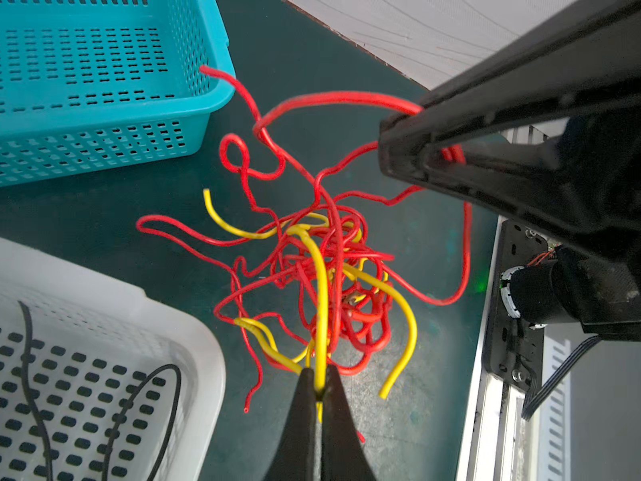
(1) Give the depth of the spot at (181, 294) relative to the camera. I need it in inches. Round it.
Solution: 10 in
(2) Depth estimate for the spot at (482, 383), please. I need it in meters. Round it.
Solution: 0.31 m
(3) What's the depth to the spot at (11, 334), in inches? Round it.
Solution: 8 in
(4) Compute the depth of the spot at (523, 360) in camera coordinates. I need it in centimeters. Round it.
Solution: 31 cm
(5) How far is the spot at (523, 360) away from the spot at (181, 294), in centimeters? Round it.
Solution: 37 cm
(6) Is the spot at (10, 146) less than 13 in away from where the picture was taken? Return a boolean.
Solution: true
